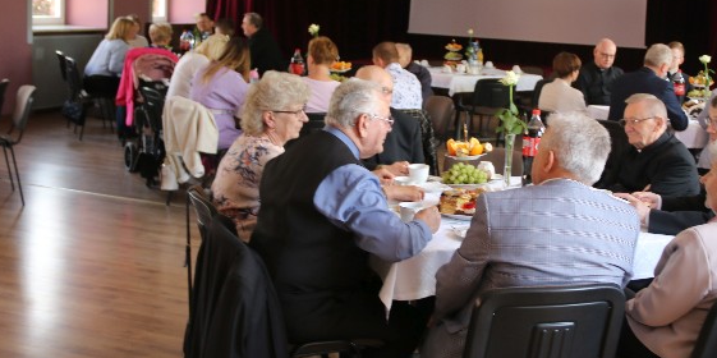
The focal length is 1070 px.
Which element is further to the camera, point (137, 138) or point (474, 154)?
point (137, 138)

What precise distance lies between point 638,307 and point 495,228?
0.58 m

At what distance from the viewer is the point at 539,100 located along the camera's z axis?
850 cm

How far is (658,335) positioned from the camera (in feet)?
10.3

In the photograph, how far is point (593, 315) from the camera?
2875mm

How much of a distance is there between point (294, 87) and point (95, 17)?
8.63m

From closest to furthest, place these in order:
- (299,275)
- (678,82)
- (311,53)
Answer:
1. (299,275)
2. (311,53)
3. (678,82)

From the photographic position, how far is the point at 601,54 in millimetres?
9094

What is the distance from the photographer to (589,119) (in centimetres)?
320

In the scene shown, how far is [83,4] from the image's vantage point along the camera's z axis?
1230 cm

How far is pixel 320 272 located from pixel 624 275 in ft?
3.13

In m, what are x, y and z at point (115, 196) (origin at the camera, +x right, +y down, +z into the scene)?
(-1.71, 0.12, 7.60)

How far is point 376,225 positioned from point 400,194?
2.28 ft

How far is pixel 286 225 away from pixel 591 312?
1.01 meters

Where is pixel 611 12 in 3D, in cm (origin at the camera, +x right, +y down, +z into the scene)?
(324, -214, 1355)

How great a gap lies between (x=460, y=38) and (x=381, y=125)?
11.4 metres

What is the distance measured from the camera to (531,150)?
4230 mm

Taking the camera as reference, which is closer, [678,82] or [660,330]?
[660,330]

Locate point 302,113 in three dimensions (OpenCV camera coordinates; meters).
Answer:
(-0.22, -0.26, 4.28)

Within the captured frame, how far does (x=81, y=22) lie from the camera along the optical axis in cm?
1235

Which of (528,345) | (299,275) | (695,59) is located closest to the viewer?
(528,345)

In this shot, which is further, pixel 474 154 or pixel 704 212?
pixel 474 154

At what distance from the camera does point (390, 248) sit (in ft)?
10.8
